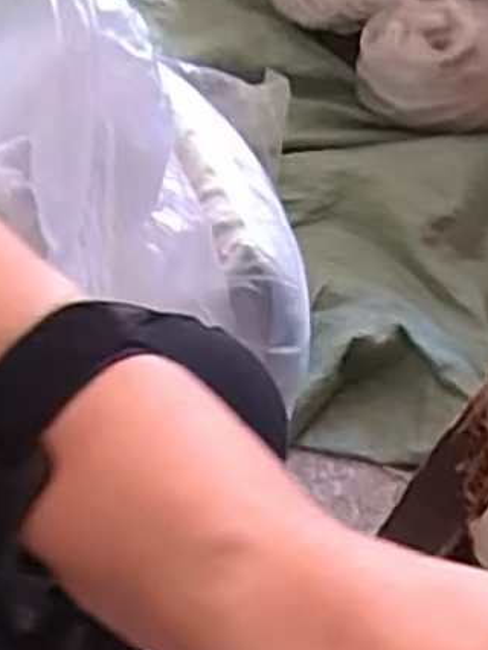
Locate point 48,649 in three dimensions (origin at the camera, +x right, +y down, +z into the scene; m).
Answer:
(-0.048, 0.080, 0.256)

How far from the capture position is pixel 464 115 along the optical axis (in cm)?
108.2

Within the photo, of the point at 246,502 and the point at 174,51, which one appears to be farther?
the point at 174,51

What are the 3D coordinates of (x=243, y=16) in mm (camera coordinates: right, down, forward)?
(-2, -332, 1161)

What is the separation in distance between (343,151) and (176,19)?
0.797 ft

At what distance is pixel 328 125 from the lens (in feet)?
3.60

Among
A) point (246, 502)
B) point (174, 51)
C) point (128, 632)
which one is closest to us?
point (246, 502)

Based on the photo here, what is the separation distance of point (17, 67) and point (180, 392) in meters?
0.59

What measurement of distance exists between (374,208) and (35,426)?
84.3 centimetres

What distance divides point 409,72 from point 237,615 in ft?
2.95

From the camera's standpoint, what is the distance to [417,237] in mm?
1030

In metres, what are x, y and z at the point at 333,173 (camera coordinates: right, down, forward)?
(0.086, -0.148, 1.057)

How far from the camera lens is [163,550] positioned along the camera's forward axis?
0.21m

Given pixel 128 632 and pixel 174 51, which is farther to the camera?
pixel 174 51

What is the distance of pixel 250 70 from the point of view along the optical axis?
3.577 ft

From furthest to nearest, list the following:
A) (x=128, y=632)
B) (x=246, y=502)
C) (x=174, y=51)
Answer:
(x=174, y=51), (x=128, y=632), (x=246, y=502)

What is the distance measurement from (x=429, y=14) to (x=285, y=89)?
150 mm

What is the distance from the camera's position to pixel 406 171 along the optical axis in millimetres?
1056

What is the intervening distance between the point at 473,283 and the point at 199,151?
1.038 ft

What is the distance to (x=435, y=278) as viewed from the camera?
1.02 metres

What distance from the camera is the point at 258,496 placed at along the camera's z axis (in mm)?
218

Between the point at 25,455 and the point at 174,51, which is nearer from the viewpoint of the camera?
the point at 25,455

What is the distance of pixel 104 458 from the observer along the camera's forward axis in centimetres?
22.1
